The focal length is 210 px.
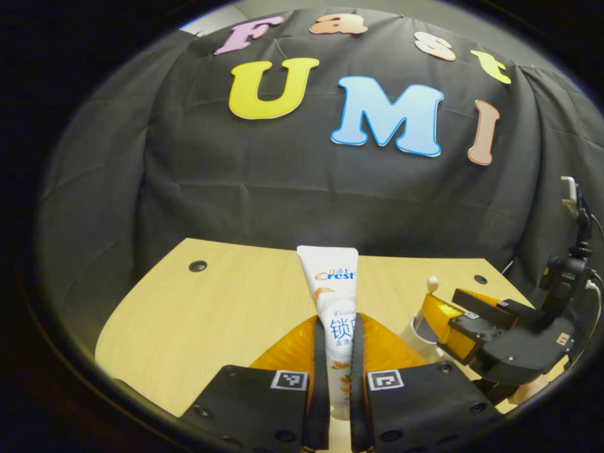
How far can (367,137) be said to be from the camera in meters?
0.654

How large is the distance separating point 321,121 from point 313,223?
0.463m

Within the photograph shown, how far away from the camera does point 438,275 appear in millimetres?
504

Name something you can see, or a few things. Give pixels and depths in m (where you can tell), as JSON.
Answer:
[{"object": "pale cup", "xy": [419, 330]}, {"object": "white toothpaste tube", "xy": [329, 277], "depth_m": 0.127}]

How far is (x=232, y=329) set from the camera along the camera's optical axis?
1.072 ft

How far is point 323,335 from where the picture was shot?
0.104m

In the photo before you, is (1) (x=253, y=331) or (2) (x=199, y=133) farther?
(2) (x=199, y=133)

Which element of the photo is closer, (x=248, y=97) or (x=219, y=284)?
(x=219, y=284)

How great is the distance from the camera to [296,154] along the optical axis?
2.350 ft

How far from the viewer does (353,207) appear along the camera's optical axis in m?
0.763

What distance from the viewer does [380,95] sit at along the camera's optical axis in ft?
1.870

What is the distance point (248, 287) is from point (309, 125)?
65.4cm

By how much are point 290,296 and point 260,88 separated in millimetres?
865

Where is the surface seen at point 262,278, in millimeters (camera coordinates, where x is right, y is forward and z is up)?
(-108, 498, -151)

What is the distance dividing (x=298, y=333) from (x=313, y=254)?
0.061 meters

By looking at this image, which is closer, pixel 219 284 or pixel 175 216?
pixel 219 284

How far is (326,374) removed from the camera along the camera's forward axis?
0.214ft

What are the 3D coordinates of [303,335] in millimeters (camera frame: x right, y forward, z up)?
(-2, 106, -76)
